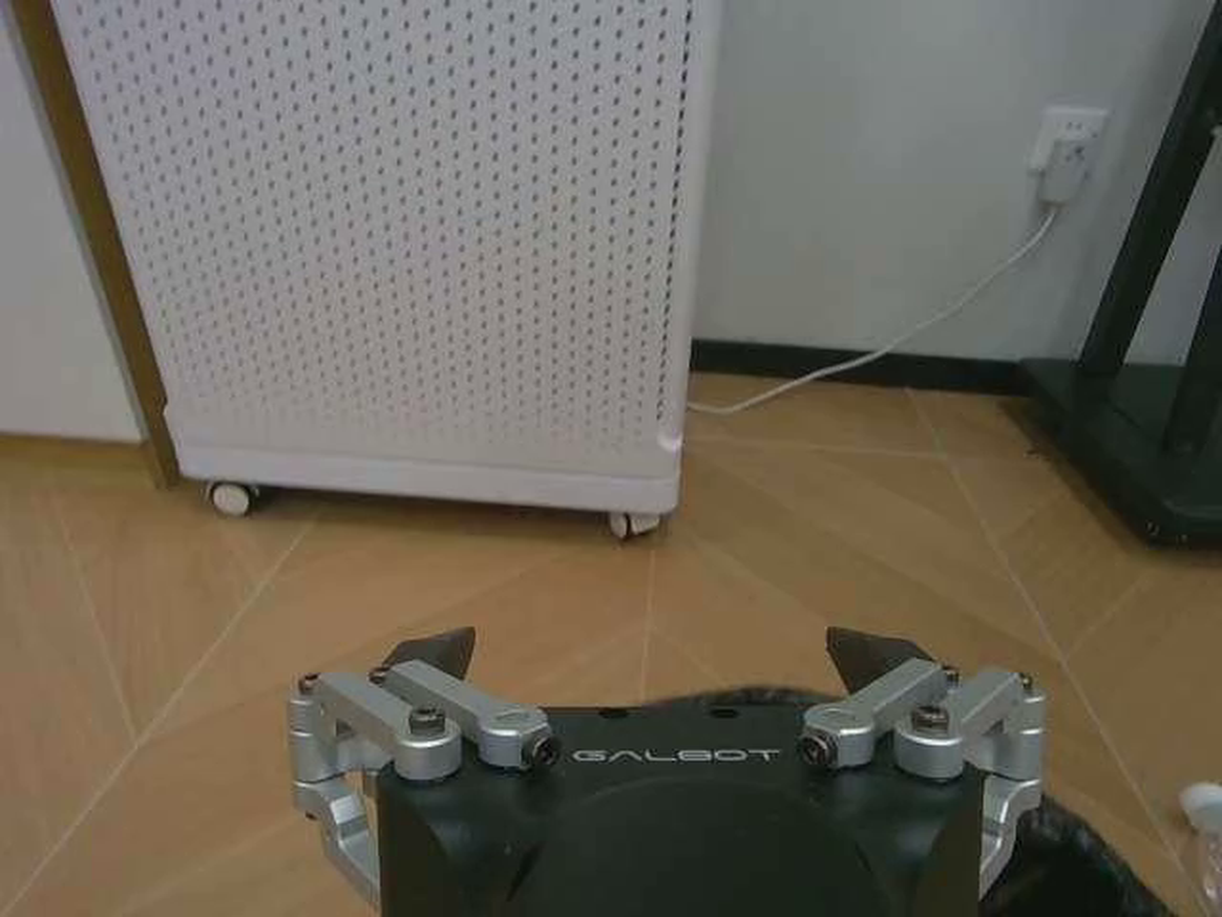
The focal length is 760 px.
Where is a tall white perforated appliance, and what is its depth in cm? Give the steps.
Position in the image: (409, 218)
Edge pixels: (128, 256), (694, 256)
Size in pixels = 694 - 128 = 566 px
Real size: about 54.4 cm
Distance = focal length * real size / size in pixels = 760 * 54.4 / 566 = 73.0 cm
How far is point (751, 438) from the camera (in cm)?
109.7
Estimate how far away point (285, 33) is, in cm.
61.1
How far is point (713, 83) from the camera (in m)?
0.61
